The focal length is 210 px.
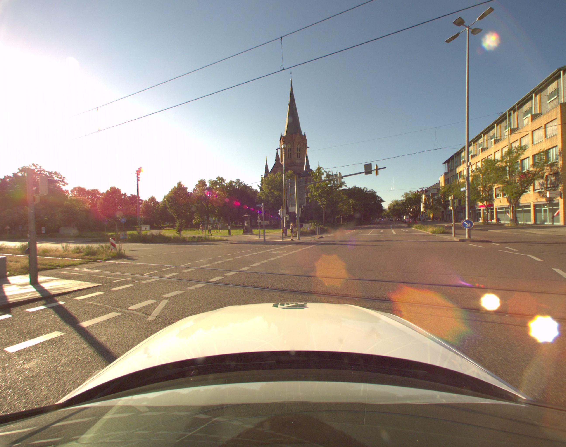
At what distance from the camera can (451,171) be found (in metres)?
67.2

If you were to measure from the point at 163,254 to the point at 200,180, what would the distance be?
203ft

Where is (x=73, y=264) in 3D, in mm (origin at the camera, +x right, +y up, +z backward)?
(-9547, -1861, -9470)

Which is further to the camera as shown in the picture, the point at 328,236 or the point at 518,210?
the point at 518,210

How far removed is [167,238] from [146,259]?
16.3m

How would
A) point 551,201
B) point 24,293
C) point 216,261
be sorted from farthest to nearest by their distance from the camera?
point 551,201 > point 216,261 > point 24,293

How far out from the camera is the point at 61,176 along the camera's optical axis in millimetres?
64480

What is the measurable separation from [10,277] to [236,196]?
58.4 meters

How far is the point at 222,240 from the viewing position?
24.3 meters

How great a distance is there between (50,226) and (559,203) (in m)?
128

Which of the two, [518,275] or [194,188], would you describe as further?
[194,188]

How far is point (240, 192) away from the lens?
66.6 m

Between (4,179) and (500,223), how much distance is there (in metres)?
119

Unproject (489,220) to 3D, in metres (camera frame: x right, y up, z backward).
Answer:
(36.84, 0.38, -38.49)

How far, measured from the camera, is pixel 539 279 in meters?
5.16

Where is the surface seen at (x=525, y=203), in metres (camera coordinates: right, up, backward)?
(37.91, 2.95, -33.72)

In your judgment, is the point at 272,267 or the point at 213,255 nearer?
the point at 272,267

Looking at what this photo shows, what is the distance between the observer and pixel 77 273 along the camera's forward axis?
7.59m

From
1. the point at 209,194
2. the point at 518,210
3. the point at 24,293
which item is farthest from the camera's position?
the point at 209,194

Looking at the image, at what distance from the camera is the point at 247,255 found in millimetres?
10605

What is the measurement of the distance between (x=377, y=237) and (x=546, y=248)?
11.1 meters

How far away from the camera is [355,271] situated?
255 inches

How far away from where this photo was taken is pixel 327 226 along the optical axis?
43.7 meters
